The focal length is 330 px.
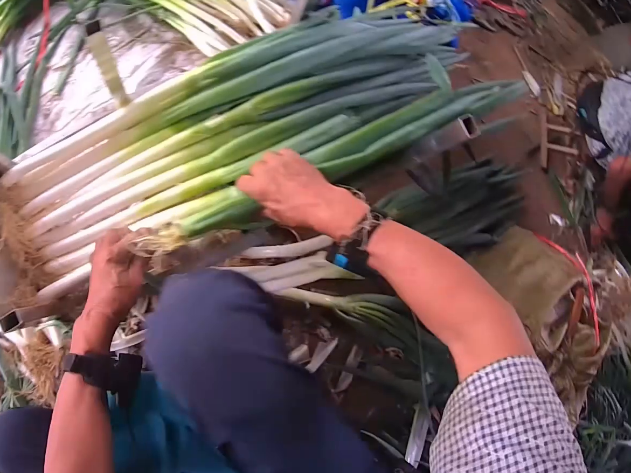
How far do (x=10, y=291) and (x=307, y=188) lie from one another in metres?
0.434

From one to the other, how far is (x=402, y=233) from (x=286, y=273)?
0.340 metres

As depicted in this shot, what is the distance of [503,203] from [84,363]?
1.132m

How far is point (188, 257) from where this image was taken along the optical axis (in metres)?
0.487

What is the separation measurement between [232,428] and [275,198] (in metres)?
0.266

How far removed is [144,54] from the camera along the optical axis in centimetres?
69.1

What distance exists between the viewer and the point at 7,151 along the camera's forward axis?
524mm

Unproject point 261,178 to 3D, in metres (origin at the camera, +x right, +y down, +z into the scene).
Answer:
(-0.069, -0.074, 0.417)

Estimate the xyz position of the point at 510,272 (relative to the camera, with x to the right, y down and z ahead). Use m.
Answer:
(0.507, 0.088, 0.746)

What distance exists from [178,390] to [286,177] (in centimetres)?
27.5

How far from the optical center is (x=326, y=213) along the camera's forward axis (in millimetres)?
378

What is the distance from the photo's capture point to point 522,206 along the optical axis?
1.010 metres

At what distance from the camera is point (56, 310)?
38.5cm

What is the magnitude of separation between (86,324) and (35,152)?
372 mm

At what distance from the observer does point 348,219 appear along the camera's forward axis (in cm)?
36.6

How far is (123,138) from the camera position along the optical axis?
46.8 centimetres

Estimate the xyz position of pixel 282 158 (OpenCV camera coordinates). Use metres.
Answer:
(-0.043, -0.104, 0.432)

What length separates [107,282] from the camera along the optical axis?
0.332 meters
